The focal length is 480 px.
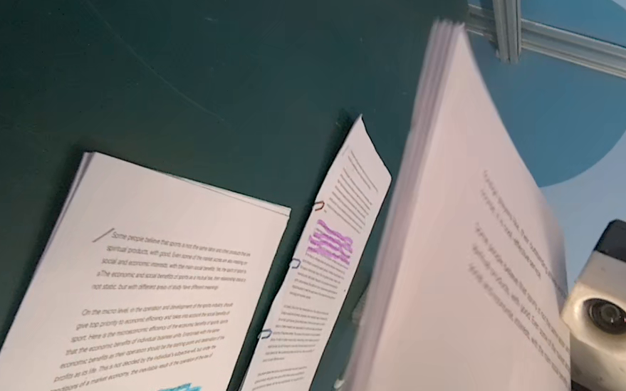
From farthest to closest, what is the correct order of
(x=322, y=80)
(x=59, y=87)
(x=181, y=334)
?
(x=322, y=80), (x=181, y=334), (x=59, y=87)

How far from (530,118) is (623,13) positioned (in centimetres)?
21.9

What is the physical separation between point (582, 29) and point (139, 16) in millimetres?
677

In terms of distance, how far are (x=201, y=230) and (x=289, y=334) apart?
0.224 m

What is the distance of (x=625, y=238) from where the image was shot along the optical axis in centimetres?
17.6

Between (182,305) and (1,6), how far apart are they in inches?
7.85

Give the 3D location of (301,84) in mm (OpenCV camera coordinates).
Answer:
(-5, -79, 378)

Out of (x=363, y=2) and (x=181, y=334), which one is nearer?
(x=181, y=334)

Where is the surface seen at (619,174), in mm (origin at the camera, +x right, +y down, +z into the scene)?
(503, -31, 692)

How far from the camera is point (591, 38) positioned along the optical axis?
2.230 feet

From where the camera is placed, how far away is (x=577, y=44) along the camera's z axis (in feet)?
2.290

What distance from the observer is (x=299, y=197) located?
0.439m

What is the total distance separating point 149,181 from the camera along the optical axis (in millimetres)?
281

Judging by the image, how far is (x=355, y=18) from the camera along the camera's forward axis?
414mm

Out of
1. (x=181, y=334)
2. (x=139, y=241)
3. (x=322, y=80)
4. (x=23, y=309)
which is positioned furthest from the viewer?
(x=322, y=80)

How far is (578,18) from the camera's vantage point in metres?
0.645

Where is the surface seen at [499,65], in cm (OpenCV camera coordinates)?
(32.4, -20.9, 77.5)

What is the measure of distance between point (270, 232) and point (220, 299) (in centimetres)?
6.3

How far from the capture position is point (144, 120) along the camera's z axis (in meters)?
0.265

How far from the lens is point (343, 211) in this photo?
54.5cm

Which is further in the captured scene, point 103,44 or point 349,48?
point 349,48

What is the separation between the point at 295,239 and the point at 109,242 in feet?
0.684

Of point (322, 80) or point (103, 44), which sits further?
point (322, 80)
